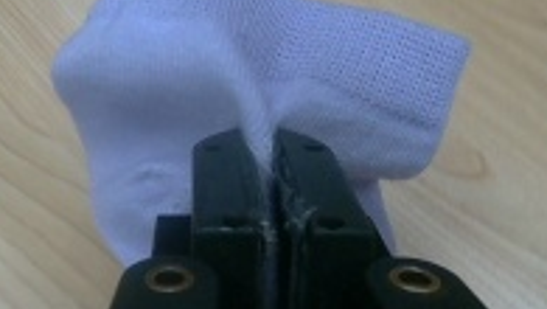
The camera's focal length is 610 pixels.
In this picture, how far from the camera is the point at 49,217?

Approximately 18.3 cm

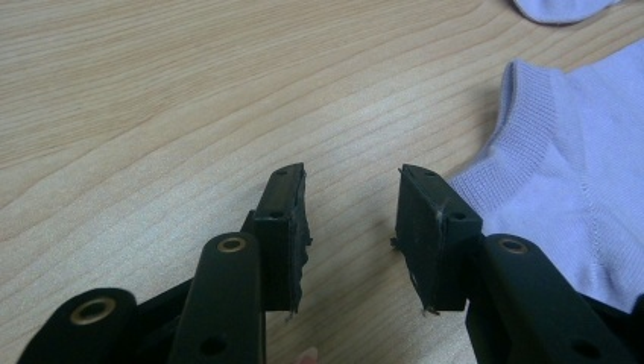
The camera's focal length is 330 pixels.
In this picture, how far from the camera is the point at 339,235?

Approximately 11.0 cm

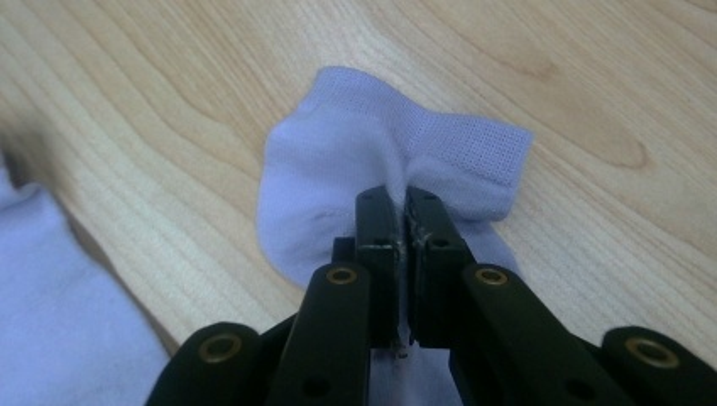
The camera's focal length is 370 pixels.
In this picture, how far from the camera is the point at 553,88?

Approximately 12.5 cm

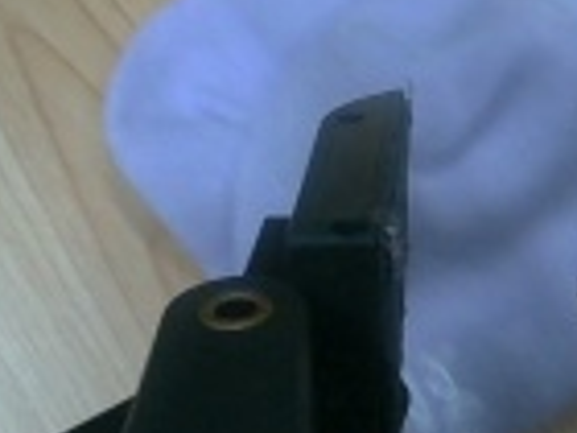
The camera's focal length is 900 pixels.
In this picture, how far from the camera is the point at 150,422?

Approximately 6.2 cm

